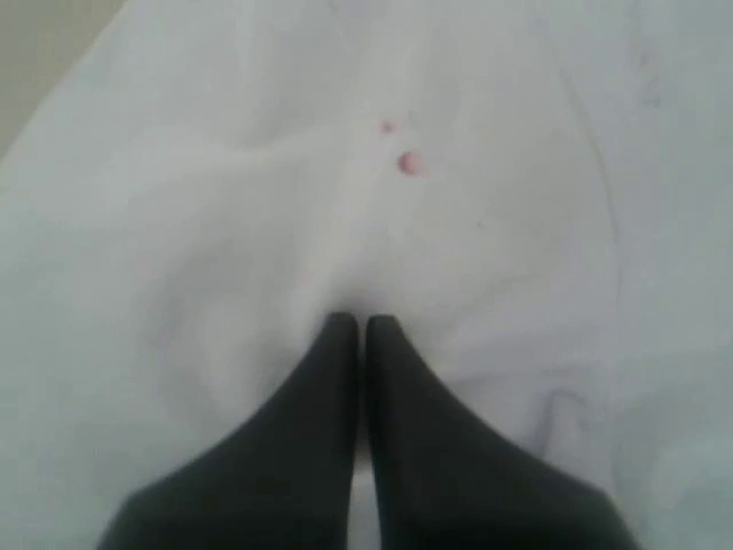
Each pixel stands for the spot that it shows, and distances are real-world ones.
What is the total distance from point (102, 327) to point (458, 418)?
0.284ft

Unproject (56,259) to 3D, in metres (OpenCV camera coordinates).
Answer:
(-0.069, 0.002, 0.127)

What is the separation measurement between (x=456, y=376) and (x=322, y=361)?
0.158 ft

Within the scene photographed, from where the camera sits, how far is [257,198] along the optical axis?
0.434 ft

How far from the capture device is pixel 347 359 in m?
0.110

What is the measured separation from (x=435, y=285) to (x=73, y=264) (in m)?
0.083

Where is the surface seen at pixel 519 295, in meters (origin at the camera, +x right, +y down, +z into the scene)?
(0.038, 0.011, 0.138)

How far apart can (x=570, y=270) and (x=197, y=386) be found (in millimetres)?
93

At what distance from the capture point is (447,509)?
0.055m

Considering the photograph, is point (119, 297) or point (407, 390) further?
point (119, 297)

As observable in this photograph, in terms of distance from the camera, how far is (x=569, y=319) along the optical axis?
0.138m

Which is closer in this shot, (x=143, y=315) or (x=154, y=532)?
(x=154, y=532)

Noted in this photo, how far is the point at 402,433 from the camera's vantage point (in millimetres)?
78

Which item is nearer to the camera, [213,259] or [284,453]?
[284,453]

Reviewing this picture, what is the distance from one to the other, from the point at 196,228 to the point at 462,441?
0.081 m

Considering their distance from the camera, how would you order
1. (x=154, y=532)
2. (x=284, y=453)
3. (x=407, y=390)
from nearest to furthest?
(x=154, y=532) → (x=284, y=453) → (x=407, y=390)

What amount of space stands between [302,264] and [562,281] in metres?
0.064

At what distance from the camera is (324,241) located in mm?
134

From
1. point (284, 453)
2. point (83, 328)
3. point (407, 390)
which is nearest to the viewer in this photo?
point (284, 453)

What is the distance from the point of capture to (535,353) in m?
0.137

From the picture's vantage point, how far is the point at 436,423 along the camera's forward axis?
0.080 m

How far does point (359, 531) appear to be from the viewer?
14.0 cm

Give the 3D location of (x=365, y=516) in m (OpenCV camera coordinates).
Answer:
(0.000, 0.066, 0.140)
